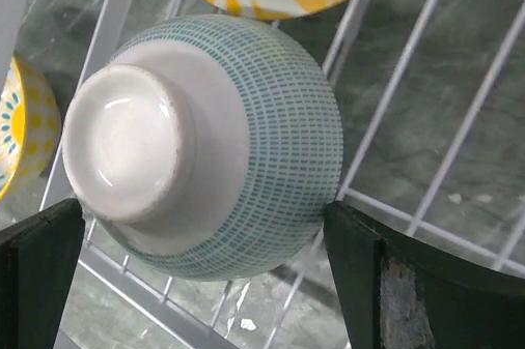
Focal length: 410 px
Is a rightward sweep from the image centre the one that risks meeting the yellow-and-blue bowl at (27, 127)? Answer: no
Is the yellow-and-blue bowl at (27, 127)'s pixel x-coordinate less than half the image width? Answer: yes
